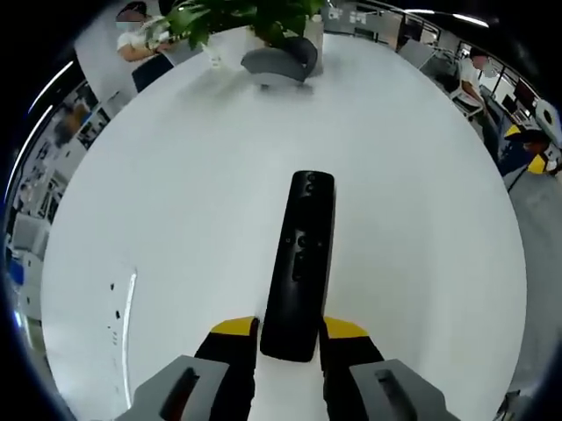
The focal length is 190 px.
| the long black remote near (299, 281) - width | 3.9 cm |
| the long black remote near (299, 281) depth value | 12.5 cm |
